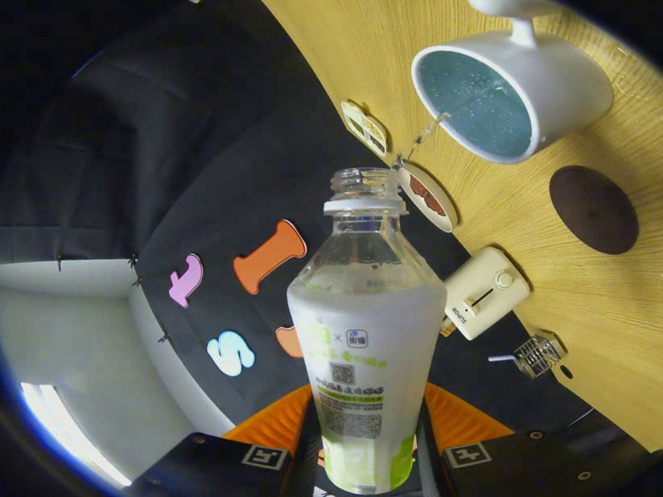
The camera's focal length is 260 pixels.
* **the cream toaster at (486, 292) camera distance:** 389 mm
* **the surface at (552, 171) vs the surface at (328, 227) nearer:** the surface at (552, 171)
* **lens-to-juice bottle at (365, 334) distance:** 77 mm
* **range to the surface at (167, 271):** 1090 mm
